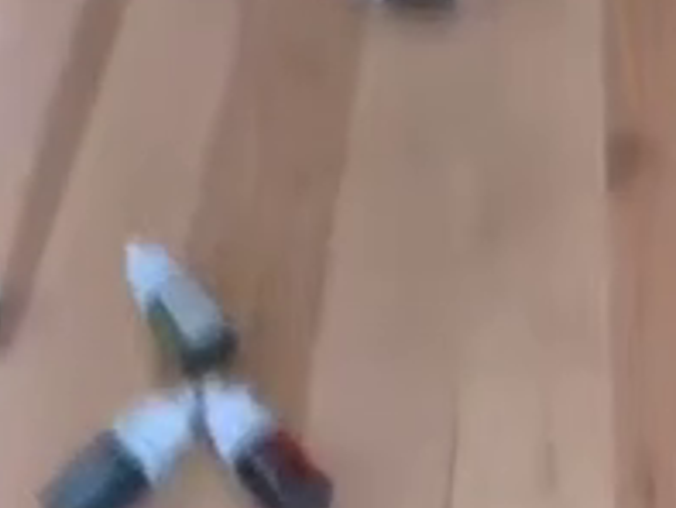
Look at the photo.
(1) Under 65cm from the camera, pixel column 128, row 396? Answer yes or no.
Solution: Yes.
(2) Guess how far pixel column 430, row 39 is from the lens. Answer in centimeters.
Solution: 42.0cm.
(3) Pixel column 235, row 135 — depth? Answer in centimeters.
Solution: 39.7cm.
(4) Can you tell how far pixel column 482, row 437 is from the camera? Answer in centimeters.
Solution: 30.9cm.
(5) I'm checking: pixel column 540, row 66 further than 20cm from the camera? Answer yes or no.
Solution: Yes.
